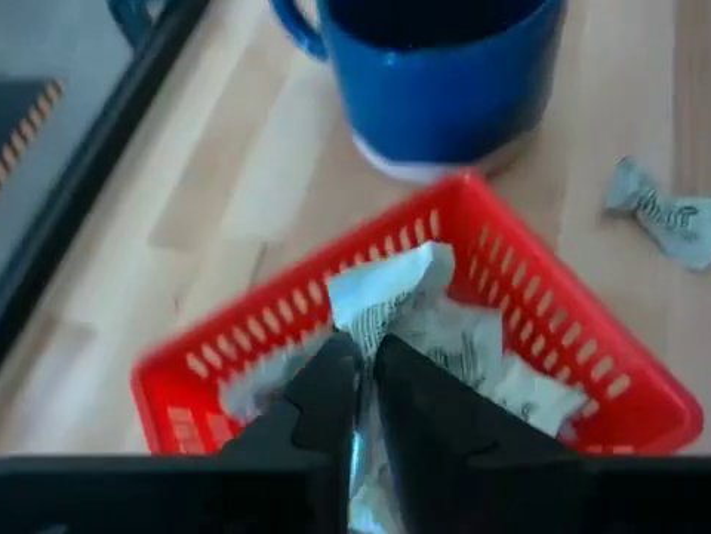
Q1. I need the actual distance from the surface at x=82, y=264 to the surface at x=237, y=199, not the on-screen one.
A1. 10.3 centimetres

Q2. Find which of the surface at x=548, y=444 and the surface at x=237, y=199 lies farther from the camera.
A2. The surface at x=237, y=199

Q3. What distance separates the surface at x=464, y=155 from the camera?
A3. 22.9 centimetres

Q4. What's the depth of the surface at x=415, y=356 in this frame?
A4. 9.3 centimetres

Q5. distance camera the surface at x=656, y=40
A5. 27.1 centimetres

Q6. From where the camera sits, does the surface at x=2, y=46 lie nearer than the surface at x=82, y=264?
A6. No

